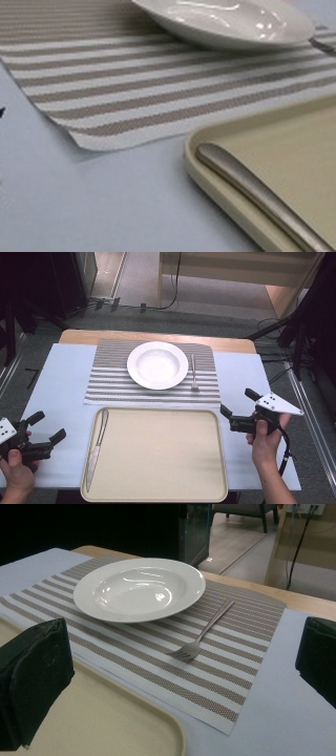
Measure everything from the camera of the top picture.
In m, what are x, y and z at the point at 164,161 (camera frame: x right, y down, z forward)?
(-0.002, 0.020, 0.243)

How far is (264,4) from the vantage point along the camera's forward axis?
486 mm

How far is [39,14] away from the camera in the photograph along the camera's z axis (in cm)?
39.8

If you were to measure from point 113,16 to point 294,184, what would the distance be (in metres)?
0.274

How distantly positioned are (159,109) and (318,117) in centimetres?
12.8

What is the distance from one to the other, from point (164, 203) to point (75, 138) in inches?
2.41

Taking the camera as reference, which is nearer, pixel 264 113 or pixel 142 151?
pixel 142 151

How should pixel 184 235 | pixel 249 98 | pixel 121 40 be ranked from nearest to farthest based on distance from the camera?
pixel 184 235 → pixel 249 98 → pixel 121 40

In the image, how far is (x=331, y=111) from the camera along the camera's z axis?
1.113ft

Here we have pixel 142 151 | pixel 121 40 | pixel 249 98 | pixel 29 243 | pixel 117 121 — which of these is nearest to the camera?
pixel 29 243

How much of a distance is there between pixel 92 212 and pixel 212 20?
1.096 ft

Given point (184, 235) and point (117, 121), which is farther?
point (117, 121)

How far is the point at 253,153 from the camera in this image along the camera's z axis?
26.4 centimetres

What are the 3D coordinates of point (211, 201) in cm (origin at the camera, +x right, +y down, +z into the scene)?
(2.2, 4.0, 22.2)

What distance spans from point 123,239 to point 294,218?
0.283 ft

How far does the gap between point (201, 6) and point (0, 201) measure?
370 millimetres

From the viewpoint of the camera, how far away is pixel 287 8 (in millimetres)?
475

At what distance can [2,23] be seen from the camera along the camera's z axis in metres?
0.358

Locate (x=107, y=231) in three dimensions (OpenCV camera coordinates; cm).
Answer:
(-2.7, 4.8, 19.0)

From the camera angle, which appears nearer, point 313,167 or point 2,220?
point 2,220

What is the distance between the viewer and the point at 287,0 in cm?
67.2

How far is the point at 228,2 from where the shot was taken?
0.500 m

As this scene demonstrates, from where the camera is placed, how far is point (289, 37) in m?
0.400
